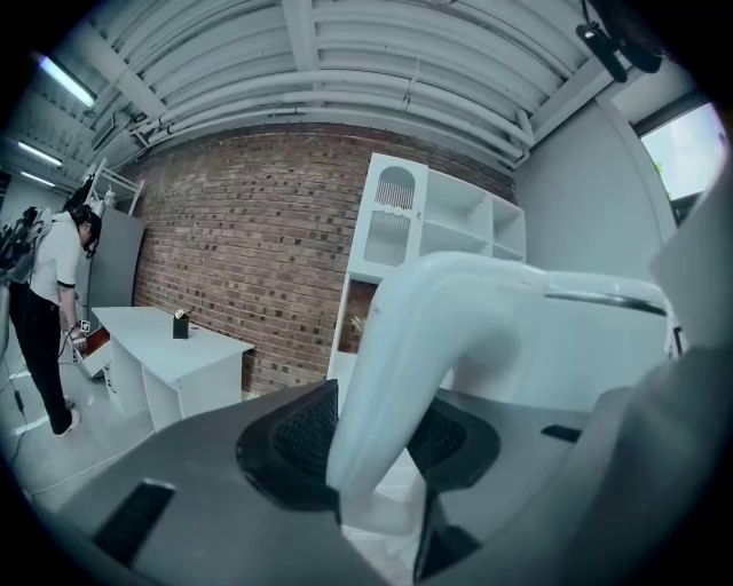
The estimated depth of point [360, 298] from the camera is 107.6 cm.
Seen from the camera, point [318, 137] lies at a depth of 110.3 cm.
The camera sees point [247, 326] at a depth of 102.6 cm.
